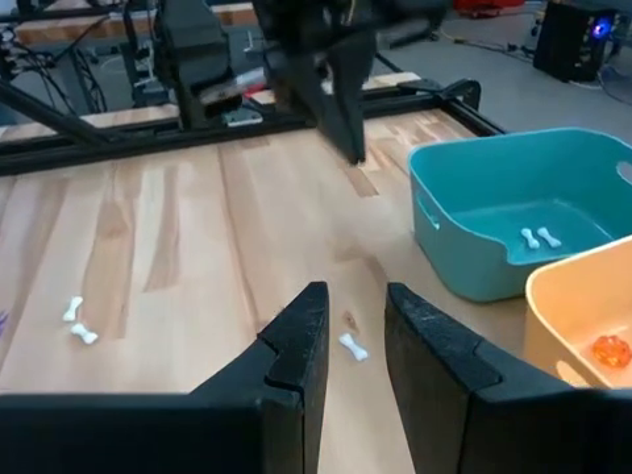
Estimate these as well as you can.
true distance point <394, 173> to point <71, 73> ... 143.5 centimeters
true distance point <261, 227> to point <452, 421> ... 38.5 centimeters
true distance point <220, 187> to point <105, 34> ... 114.7 centimeters
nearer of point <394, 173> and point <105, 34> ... point <394, 173>
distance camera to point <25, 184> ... 54.0 centimeters
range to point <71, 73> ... 148.1 centimeters
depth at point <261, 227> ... 44.3 centimeters
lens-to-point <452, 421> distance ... 6.7 centimeters
